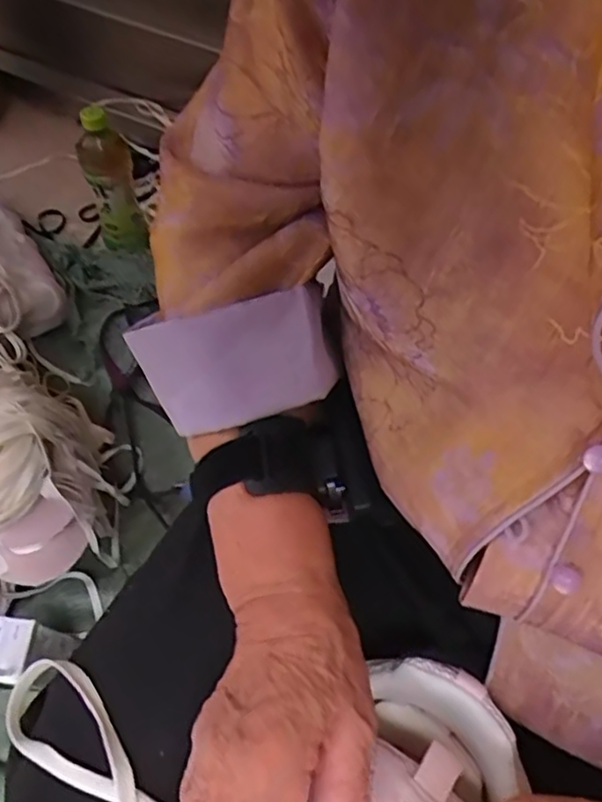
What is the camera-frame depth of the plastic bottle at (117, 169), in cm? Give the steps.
Opposite edges: (87, 106), (133, 252)
Actual span across the line of sight ≈ 22.3 cm
Span in the image = √((133 − 87)² + (252 − 106)²) = 153 px
Focal length ≈ 640 px
Depth = focal length × actual span / span in the image = 640 × 22.3 / 153 = 93.3 cm
